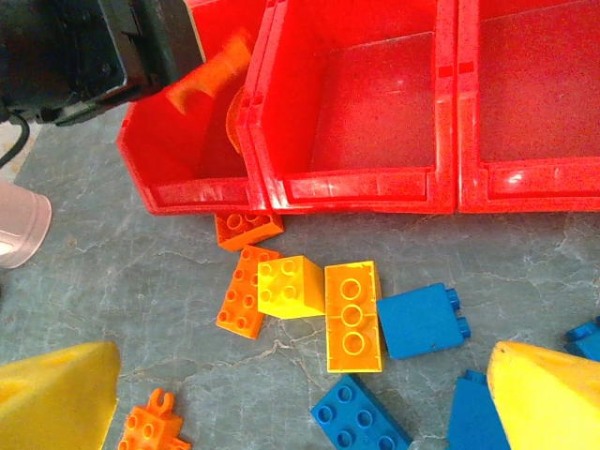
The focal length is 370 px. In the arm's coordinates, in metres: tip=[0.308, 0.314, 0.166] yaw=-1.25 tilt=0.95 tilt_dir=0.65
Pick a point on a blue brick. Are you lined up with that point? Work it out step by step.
Blue brick: pixel (419, 321)
Going straight down, the gripper lands at: (407, 374)
Offset right in the picture ≈ 0.015 m
Offset up in the picture ≈ 0.026 m
Picture right, in the arm's axes = (cos(yaw), sin(yaw)) = (cos(-1.25), sin(-1.25)) = (0.315, -0.949)
Picture up, in the arm's axes = (-sin(yaw), cos(yaw)) = (0.949, 0.315)
Move = offset right × picture right + offset up × picture up = 0.015 × (0.315, -0.949) + 0.026 × (0.949, 0.315) = (0.029, -0.006) m
Goal = tip + move = (0.308, 0.314) + (0.029, -0.006) = (0.337, 0.308) m
Distance to move = √(0.029² + (-0.006)²) = 0.030 m
Lined up (within 0.02 m)? 0.030 ≥ 0.02, so no
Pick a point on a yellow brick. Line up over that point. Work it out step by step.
Yellow brick: pixel (291, 281)
Going straight down, the gripper lands at: (407, 374)
Offset right in the picture ≈ -0.057 m
Offset up in the picture ≈ 0.053 m
Picture right, in the arm's axes = (cos(yaw), sin(yaw)) = (cos(-1.25), sin(-1.25)) = (0.315, -0.949)
Picture up, in the arm's axes = (-sin(yaw), cos(yaw)) = (0.949, 0.315)
Move = offset right × picture right + offset up × picture up = -0.057 × (0.315, -0.949) + 0.053 × (0.949, 0.315) = (0.032, 0.071) m
Goal = tip + move = (0.308, 0.314) + (0.032, 0.071) = (0.340, 0.385) m
Distance to move = √(0.032² + 0.071²) = 0.078 m
Already lined up (within 0.02 m)? 0.078 ≥ 0.02, so no
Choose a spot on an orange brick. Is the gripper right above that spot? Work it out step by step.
Orange brick: pixel (240, 318)
Going straight down, the gripper lands at: (407, 374)
Offset right in the picture ≈ -0.109 m
Offset up in the picture ≈ 0.038 m
Picture right, in the arm's axes = (cos(yaw), sin(yaw)) = (cos(-1.25), sin(-1.25)) = (0.315, -0.949)
Picture up, in the arm's axes = (-sin(yaw), cos(yaw)) = (0.949, 0.315)
Move = offset right × picture right + offset up × picture up = -0.109 × (0.315, -0.949) + 0.038 × (0.949, 0.315) = (0.002, 0.115) m
Goal = tip + move = (0.308, 0.314) + (0.002, 0.115) = (0.310, 0.429) m
Distance to move = √(0.002² + 0.115²) = 0.115 m
Lined up (within 0.02 m)? 0.115 ≥ 0.02, so no
